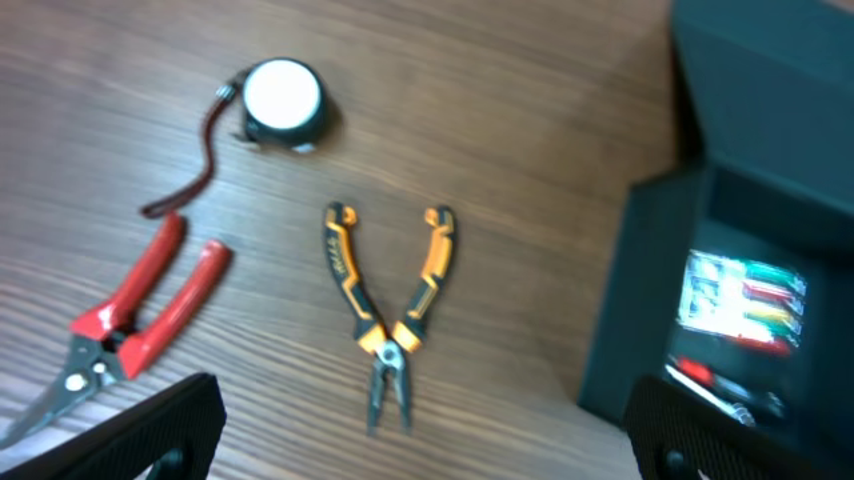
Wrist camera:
Moving forward 10 inches along where it's aimed, does the hand stay short of the orange-and-black pliers at (388, 356)? Return a boolean. Answer: false
Moving forward 6 inches along where it's aimed, does the hand stay short of the small black-and-white tape measure at (284, 103)? Return a boolean. Answer: true
pointing at the small black-and-white tape measure at (284, 103): required horizontal and vertical move
Answer in a sentence. Answer: The gripper is lined up with the small black-and-white tape measure at (284, 103) once it moves 4 inches to the left and 1 inch up.
does the gripper need to shift right to line up with the orange-and-black pliers at (388, 356)
Return a boolean. Answer: false
